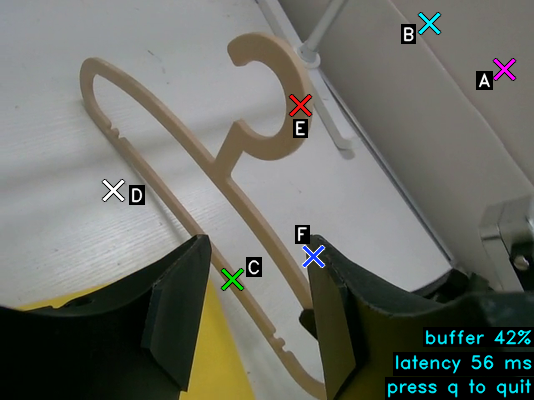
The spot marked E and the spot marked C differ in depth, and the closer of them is the spot marked E.
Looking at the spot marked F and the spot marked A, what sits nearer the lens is the spot marked F.
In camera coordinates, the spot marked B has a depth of 47.0cm.
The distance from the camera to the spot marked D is 35.2cm.
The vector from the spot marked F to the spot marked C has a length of 22.6cm.
